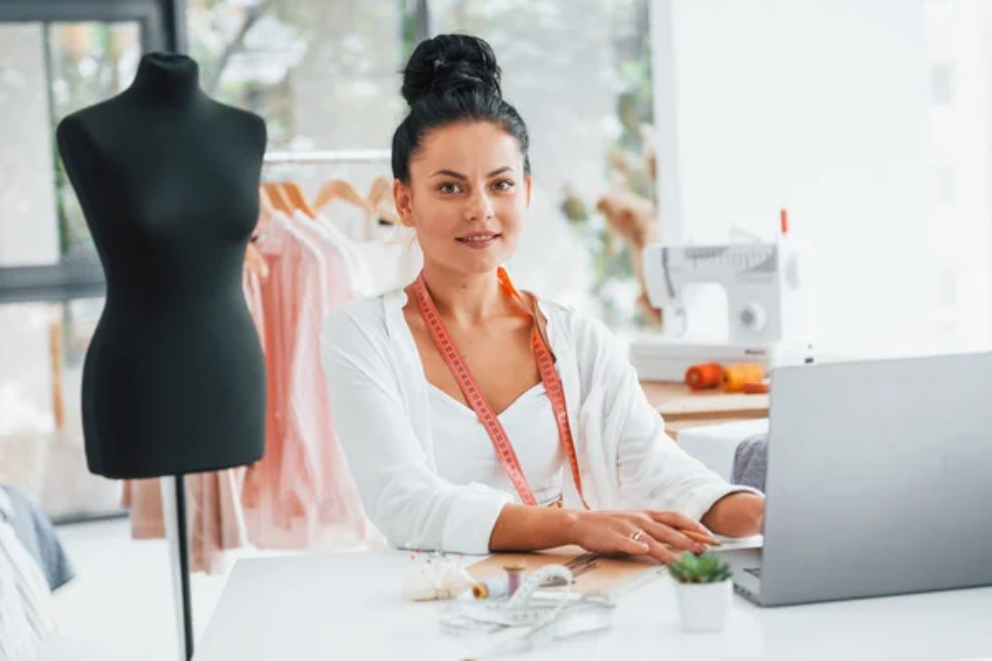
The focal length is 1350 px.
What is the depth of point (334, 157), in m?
3.930
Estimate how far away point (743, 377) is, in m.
3.455
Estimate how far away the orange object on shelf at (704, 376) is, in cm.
352.7
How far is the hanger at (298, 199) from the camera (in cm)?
396.1
